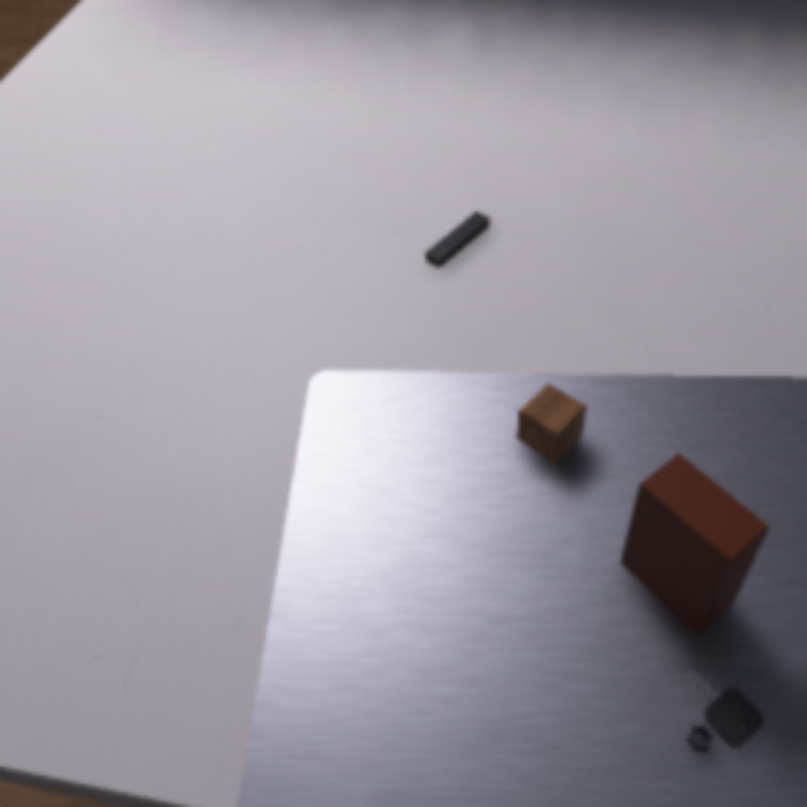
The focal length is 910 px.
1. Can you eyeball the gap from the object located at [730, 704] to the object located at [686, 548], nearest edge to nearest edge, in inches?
1 in
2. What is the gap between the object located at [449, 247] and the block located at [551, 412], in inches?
7 in
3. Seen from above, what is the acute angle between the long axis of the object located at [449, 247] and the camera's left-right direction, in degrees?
49°
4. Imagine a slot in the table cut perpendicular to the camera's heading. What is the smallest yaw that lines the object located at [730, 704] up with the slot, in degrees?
56°
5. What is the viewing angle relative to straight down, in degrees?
40°
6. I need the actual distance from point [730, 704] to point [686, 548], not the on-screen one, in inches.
4 in
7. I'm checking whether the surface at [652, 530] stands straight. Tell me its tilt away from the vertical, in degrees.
0°
